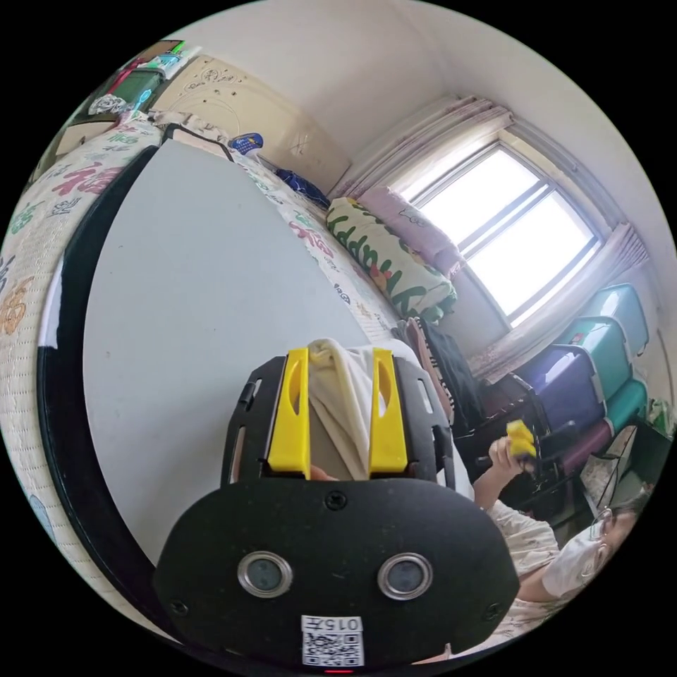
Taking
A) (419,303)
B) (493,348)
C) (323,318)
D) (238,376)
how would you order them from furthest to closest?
(493,348), (419,303), (323,318), (238,376)

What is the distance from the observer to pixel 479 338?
151.1cm

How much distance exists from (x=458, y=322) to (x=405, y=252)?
0.877 m

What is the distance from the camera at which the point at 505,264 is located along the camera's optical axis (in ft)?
4.998

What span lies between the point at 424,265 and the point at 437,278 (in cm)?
12.5

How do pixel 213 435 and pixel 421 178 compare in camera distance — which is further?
pixel 421 178

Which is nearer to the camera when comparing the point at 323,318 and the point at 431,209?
the point at 323,318

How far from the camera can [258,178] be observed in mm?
928

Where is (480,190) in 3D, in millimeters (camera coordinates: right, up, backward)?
(1601, 1802, -1517)

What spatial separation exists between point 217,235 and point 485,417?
1.231 metres

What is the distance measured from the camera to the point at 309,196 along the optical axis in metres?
1.743

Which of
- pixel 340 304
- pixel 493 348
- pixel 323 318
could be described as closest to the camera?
pixel 323 318

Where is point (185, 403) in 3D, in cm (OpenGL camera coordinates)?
(-13.0, -4.7, -13.0)

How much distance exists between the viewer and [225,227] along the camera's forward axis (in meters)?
0.333

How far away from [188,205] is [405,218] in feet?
4.585

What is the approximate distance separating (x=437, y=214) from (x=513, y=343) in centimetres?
168.7

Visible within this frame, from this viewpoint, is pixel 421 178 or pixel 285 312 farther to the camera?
pixel 421 178

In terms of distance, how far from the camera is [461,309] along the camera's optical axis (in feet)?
5.221

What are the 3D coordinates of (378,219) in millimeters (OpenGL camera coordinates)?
(274, 968, -1322)

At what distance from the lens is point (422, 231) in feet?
3.854

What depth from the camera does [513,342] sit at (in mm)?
1203

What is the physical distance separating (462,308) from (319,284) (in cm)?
158.7

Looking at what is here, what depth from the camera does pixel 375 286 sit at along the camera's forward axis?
1.211m
